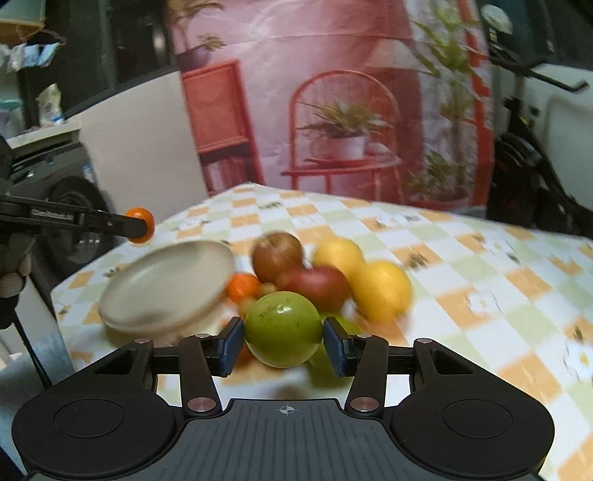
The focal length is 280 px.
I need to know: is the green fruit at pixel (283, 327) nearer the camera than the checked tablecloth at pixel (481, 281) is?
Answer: Yes.
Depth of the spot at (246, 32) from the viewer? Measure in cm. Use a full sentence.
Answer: The camera sees the spot at (246, 32) at a depth of 68.1 centimeters.
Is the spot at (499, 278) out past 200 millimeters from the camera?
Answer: Yes.
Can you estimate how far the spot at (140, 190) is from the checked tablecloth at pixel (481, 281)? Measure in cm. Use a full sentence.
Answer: The direct distance between the checked tablecloth at pixel (481, 281) and the spot at (140, 190) works out to 138.9 centimeters.
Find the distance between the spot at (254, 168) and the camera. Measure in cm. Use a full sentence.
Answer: The spot at (254, 168) has a depth from the camera of 93.0 centimeters.
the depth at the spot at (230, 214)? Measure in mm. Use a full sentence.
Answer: The estimated depth of the spot at (230, 214) from the camera is 558 millimeters.
